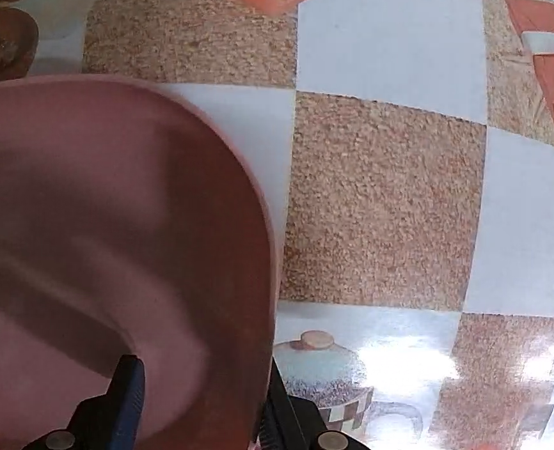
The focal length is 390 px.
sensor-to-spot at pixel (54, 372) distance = 11.4 centimetres.
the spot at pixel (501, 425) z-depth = 13.9 centimetres.
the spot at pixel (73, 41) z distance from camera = 10.1 centimetres.
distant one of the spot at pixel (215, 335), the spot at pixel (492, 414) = The spot at pixel (492, 414).
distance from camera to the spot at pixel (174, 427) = 11.9 centimetres.
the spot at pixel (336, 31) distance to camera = 10.6 centimetres.
